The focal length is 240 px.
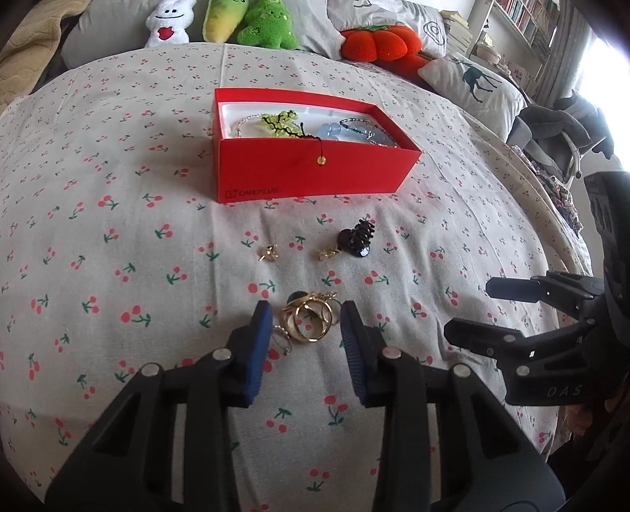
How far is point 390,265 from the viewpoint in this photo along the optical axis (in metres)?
0.17

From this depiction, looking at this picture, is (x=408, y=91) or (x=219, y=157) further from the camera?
(x=408, y=91)

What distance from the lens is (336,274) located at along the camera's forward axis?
159 millimetres

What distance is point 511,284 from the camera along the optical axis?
0.475 feet

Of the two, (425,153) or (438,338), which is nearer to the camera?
(438,338)

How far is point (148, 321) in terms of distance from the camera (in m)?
0.11

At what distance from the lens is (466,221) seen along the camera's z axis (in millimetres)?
238

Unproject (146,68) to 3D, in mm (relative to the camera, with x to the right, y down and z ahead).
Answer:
(-255, -288, 244)

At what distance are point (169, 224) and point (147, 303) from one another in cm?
5.4

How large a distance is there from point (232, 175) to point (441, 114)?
0.54 metres

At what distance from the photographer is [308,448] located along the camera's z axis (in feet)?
0.28

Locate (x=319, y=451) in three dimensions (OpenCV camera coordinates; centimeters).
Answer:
(0.7, 9.8, 8.6)

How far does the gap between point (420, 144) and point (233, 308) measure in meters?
0.37

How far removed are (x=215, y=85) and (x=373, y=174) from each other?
27.0 cm

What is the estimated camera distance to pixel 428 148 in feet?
1.11

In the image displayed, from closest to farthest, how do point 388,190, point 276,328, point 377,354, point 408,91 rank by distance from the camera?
point 377,354
point 276,328
point 388,190
point 408,91

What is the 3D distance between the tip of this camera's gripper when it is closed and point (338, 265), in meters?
0.05

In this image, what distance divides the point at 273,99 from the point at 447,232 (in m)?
0.21

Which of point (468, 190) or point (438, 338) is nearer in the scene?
point (438, 338)

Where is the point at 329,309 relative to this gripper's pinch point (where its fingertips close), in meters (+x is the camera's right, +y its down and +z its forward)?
(0.015, 0.001, 0.006)

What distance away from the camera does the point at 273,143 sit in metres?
0.14

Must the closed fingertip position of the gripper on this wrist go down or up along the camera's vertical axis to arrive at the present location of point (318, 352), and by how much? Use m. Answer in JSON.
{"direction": "down", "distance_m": 0.023}

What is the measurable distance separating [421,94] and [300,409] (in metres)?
0.64

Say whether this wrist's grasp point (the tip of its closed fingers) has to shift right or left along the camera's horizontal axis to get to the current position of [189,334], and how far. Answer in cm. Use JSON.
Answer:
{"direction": "left", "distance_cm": 6.0}

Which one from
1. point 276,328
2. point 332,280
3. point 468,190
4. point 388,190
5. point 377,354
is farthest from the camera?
point 468,190

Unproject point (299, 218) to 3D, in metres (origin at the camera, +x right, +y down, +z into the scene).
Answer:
(-0.004, -0.021, 0.177)

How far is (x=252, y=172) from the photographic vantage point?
0.16 meters
